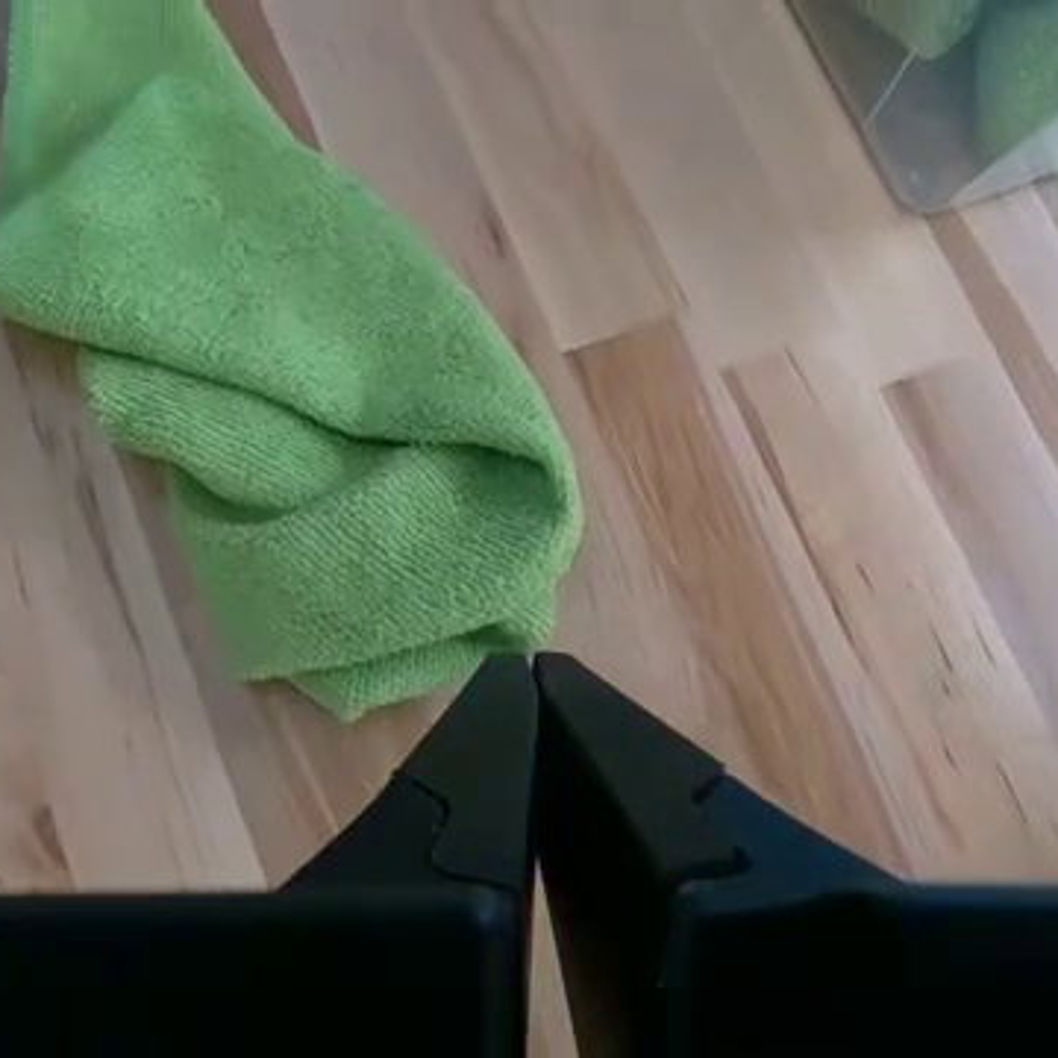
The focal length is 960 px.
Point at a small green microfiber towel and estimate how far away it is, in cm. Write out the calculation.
Pixel: (304, 368)
Endpoints: (113, 437), (412, 230)
Size in the image = √((412 − 113)² + (437 − 230)²) = 364 px
True size ≈ 10.0 cm
Distance = focal length × true size ÷ size in the image = 960 × 10.0 ÷ 364 = 26.4 cm
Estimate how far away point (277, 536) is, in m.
0.228
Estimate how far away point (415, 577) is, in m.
0.225
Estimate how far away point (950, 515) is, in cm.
29.0
